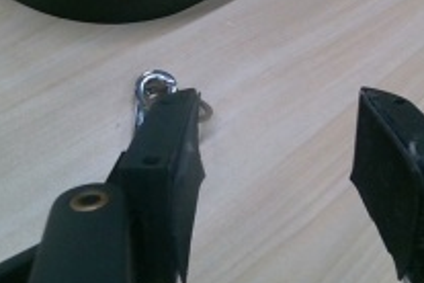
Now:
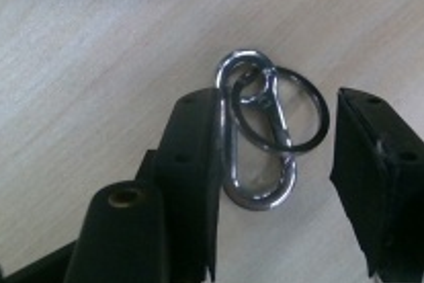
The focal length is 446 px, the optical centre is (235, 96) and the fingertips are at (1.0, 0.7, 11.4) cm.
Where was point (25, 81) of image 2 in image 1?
[4, 78]
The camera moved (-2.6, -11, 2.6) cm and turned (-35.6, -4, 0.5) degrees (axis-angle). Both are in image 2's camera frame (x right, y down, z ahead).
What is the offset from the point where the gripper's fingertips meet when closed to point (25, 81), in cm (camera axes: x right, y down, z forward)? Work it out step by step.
Same point in image 1: (4, 78)
Lens distortion: small
Corrected for the turn = (4, 78) rotated by (35.6, 4, -0.5) degrees = (-12, -241)
Parallax in y = -241 - 81 = -322 px
Pixels from centre = -241 - 96 = -337 px
Depth = (focal length * move down - pixels from centre * move ahead) / parallax = (446 * (-11) - (-337) * 2.6) / (-322) = (-4906 - (-876.2)) / (-322) = -4029.8 / (-322) = 12.5 cm
Right of the camera = (x - centre x) * depth / focal length = (25 - 235) * 12.5 / 446 = -5.9 cm
Down from the camera = (y - centre y) * depth / focal length = (81 - 96) * 12.5 / 446 = -0.4 cm
Offset = (right, down, depth) - fingertips = (-5.9, -0.4, 12.5) - (1.0, 0.7, 11.4) = (-6.9, -1.1, 1.1) cm
Is that point where the fingertips would close? no
